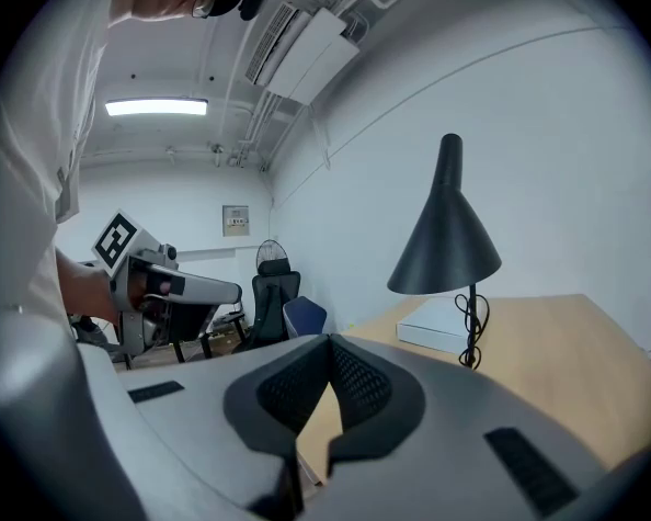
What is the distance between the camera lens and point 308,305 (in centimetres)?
122.1

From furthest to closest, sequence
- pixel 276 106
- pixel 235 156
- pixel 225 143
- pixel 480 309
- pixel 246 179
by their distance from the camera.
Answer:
pixel 246 179, pixel 235 156, pixel 225 143, pixel 276 106, pixel 480 309

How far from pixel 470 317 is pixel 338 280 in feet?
4.808

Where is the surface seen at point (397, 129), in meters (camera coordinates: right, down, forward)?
(0.506, -0.933, 0.934)

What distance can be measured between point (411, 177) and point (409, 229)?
0.349 m

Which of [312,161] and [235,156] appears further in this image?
[235,156]

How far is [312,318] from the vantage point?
1.148m

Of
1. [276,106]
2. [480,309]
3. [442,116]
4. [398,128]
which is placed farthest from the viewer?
[276,106]

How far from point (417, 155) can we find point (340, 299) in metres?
1.429

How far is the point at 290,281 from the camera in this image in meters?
1.609

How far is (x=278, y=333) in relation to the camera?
4.175 feet

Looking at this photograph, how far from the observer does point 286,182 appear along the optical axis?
2.447 m

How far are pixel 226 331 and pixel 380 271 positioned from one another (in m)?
2.457

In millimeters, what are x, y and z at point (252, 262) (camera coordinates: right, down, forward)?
(-1317, 44, 2879)

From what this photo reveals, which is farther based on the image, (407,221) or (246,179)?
(246,179)

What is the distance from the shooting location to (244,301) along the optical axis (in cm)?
272.9

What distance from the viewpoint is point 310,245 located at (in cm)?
204.9

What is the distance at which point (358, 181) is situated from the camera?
51.34 inches

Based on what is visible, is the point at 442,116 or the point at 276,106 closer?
the point at 442,116

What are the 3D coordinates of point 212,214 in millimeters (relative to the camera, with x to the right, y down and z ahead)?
(-1945, -771, 2487)

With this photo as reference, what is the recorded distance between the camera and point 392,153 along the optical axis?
100.2cm

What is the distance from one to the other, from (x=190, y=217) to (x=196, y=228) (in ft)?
0.705

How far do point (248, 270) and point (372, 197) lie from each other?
2.458 meters
